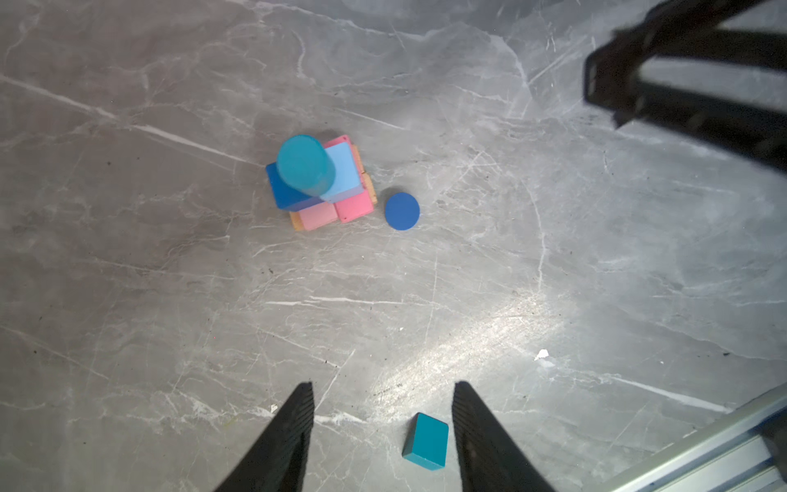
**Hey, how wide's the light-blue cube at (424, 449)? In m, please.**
0.035

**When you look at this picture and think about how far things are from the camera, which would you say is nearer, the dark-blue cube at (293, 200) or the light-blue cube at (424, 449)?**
dark-blue cube

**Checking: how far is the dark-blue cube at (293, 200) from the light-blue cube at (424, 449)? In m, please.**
0.221

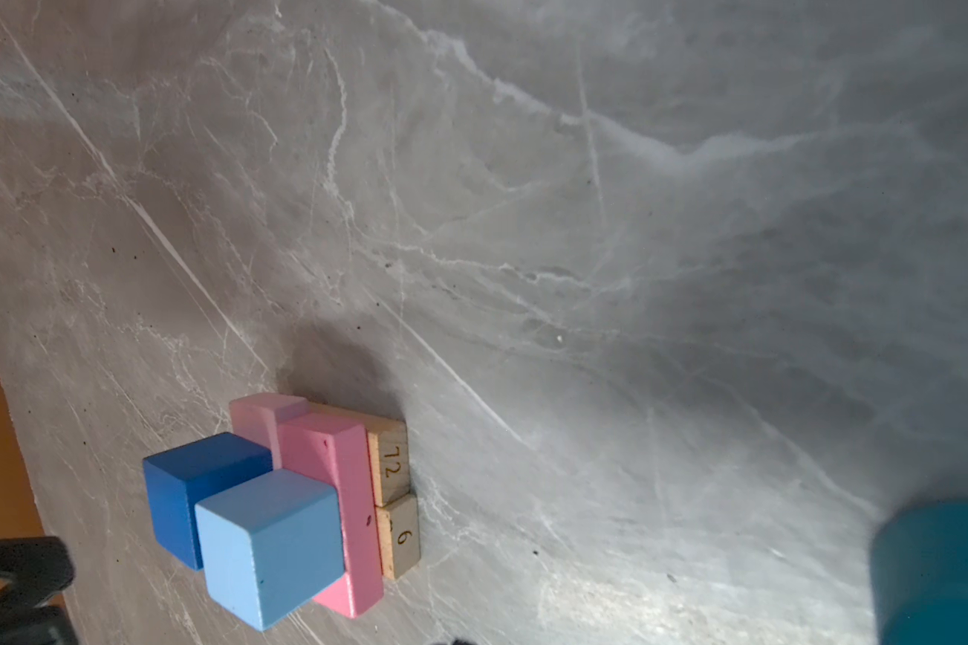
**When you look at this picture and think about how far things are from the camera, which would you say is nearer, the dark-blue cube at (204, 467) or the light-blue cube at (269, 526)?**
light-blue cube

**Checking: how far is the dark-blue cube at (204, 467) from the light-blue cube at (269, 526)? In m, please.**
0.040

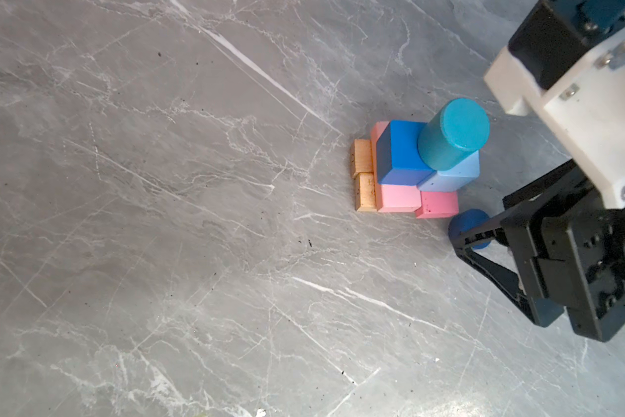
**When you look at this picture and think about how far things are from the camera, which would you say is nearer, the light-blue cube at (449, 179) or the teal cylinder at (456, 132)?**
teal cylinder

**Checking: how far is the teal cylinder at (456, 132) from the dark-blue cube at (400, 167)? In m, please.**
0.038

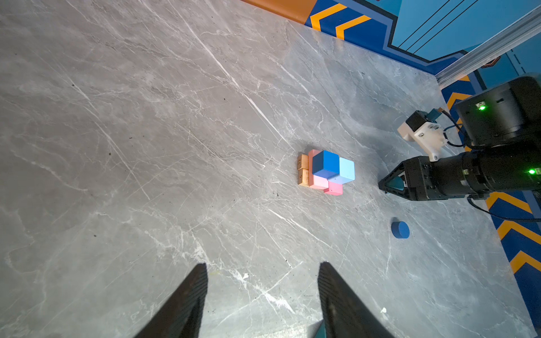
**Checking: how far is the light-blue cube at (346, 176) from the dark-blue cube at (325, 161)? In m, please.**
0.041

